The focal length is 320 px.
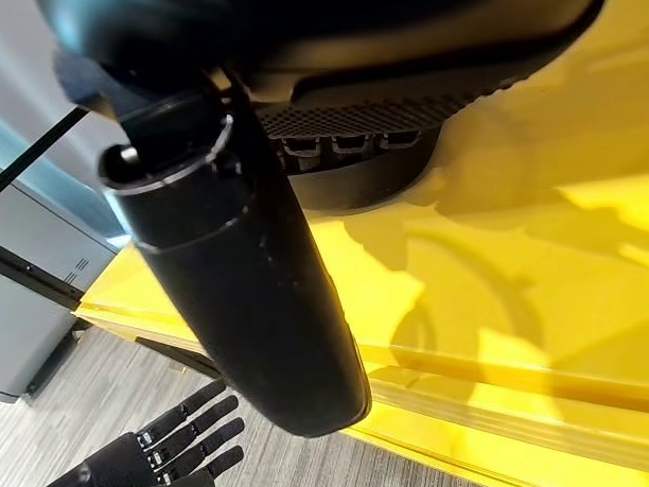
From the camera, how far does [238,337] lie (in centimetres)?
6.7

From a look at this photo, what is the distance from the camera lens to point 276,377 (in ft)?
0.237

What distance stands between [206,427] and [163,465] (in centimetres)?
4.6

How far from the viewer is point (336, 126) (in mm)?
77

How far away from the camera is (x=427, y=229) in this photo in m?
0.187

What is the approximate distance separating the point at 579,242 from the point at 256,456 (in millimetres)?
930

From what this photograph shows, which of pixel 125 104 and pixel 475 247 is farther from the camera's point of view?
pixel 475 247

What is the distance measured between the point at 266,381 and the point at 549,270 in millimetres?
131

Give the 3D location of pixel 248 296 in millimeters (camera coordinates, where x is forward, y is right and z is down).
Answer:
(64, -15, 11)

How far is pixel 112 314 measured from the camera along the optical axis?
0.396 metres

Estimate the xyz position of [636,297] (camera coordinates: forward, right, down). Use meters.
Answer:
(0.117, 0.113, 0.020)

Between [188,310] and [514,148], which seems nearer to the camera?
[188,310]

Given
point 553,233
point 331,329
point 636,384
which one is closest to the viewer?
point 331,329

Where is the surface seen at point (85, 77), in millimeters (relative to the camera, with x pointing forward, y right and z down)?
(52, -39, -27)

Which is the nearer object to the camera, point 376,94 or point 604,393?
point 376,94

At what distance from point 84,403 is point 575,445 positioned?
6.098ft

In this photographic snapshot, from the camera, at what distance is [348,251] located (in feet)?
0.674

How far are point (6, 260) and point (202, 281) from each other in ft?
2.045

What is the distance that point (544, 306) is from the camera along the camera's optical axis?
13.1cm

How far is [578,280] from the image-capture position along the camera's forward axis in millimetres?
131

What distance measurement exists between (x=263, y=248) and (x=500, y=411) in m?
0.110

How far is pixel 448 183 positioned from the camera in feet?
0.658

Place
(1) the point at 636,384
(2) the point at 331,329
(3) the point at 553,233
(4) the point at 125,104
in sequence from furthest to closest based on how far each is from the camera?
1. (3) the point at 553,233
2. (1) the point at 636,384
3. (2) the point at 331,329
4. (4) the point at 125,104
